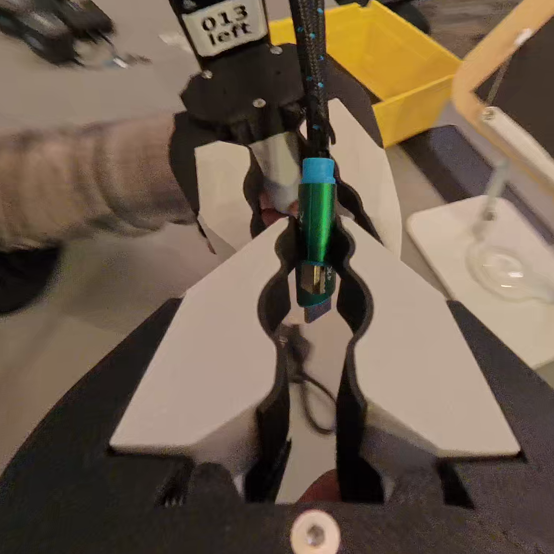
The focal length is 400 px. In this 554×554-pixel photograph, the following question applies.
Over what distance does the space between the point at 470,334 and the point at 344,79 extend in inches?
6.44

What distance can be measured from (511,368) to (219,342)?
5.7cm

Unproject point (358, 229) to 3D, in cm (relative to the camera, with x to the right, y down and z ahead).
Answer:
(2.5, -1.5, 11.9)

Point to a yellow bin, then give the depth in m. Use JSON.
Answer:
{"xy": [401, 70], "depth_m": 0.627}

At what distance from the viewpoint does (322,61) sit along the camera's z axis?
118mm

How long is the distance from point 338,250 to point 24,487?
9.1 cm

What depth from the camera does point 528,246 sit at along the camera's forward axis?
1.627 ft

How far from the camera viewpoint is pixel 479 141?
611 millimetres

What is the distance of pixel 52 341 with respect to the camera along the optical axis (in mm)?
415

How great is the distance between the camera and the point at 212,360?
0.264 feet

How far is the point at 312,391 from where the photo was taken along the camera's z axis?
1.300 feet

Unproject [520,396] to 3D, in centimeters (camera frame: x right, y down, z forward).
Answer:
(4.4, 2.1, 7.0)

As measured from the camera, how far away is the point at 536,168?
0.329 metres

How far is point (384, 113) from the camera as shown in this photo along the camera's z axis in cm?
49.8
